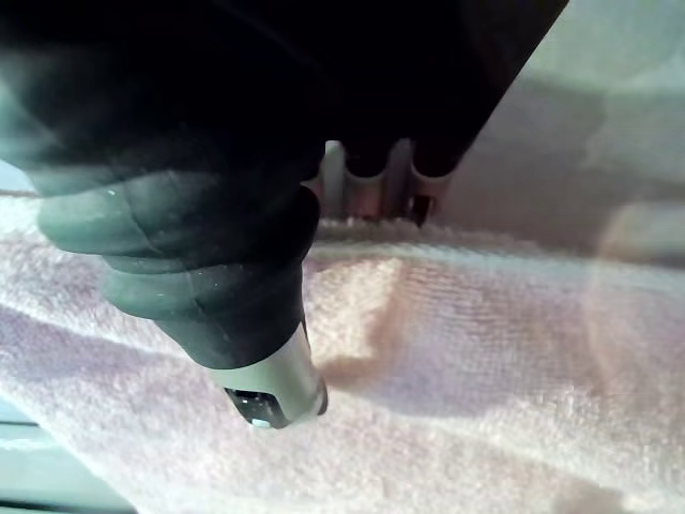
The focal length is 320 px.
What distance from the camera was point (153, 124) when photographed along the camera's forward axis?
4.3 centimetres

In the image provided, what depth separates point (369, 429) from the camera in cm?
11.6

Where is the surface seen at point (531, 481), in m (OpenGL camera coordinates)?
(0.066, -0.071, -0.109)

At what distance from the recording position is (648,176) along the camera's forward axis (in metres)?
0.120

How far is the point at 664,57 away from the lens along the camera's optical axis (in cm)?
11.0

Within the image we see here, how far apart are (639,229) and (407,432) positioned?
0.111m

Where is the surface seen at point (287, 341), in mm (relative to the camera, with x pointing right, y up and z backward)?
(-10, -15, -70)

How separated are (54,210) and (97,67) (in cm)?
2.4

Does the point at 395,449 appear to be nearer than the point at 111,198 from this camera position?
No

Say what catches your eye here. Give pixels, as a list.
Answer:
- cloth [482, 365]

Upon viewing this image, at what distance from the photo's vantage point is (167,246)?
0.177 feet

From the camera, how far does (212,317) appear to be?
59 mm

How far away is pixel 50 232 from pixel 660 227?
0.175m

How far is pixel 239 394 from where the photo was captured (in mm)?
76

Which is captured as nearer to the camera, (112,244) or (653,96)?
(112,244)

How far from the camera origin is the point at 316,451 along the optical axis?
4.90 inches

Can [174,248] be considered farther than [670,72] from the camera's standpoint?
No

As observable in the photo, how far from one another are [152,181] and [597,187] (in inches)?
5.79
